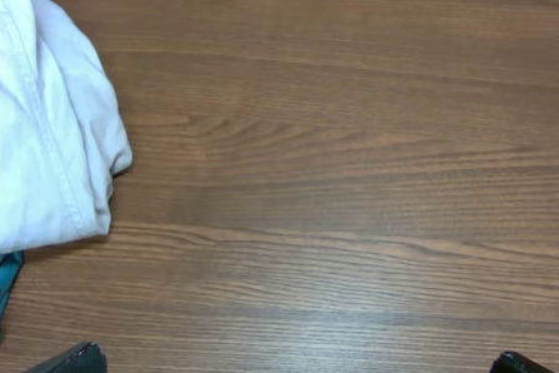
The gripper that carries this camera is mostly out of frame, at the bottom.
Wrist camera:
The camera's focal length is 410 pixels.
**Question:** How far the fingers are from the garment seen at 14,145 in inches?
**Answer:** 12.2 inches

